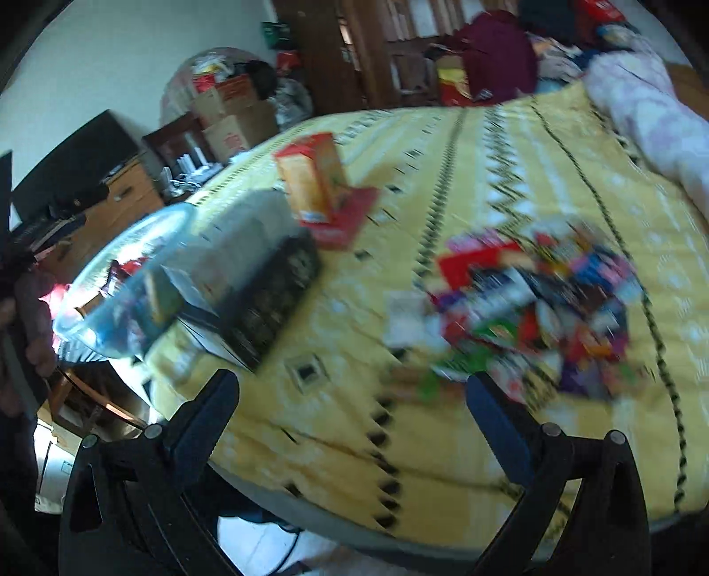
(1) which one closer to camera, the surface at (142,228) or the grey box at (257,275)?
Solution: grey box at (257,275)
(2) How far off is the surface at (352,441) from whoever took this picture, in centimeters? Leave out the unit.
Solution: 21.5
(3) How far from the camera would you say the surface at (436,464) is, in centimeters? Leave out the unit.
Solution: 17.8
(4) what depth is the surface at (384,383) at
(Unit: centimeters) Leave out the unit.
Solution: 24.3
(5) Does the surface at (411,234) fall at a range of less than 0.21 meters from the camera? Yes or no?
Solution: no
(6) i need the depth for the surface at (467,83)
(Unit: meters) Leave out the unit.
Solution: 1.107
